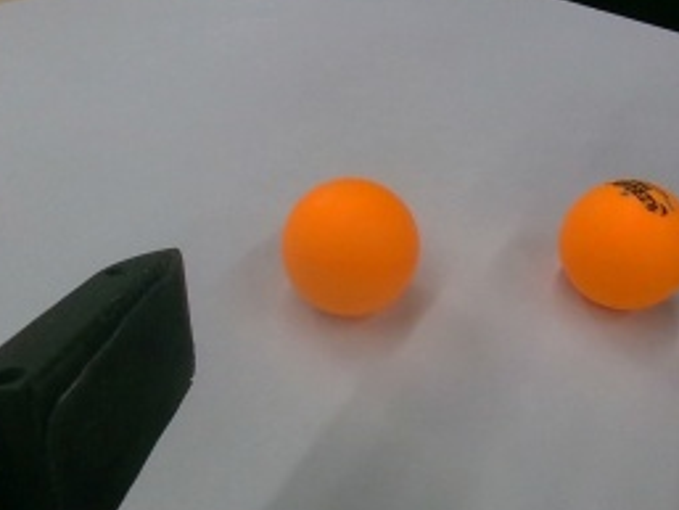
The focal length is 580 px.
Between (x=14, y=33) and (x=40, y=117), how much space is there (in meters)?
0.084

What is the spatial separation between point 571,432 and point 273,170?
14.2 cm

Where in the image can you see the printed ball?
[627,244]

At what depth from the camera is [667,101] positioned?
27.7 cm

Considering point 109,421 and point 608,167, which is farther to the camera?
point 608,167

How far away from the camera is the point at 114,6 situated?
12.89 inches

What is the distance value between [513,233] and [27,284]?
159mm

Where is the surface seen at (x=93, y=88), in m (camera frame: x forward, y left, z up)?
(0.265, 0.109, 0.075)

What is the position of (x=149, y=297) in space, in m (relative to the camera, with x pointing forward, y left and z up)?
(0.079, 0.025, -0.006)

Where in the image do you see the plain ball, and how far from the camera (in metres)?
(350, 244), 0.153 metres

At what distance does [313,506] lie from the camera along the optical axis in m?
0.135

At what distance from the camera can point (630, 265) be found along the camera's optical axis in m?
0.154

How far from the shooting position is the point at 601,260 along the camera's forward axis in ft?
0.521

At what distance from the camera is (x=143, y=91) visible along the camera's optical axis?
26.6 centimetres

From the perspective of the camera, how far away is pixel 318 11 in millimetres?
339

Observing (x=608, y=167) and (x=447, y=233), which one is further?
(x=608, y=167)

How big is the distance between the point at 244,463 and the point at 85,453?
0.268 feet

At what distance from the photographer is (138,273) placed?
3.20 inches

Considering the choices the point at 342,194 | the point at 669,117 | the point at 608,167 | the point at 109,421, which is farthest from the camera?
the point at 669,117
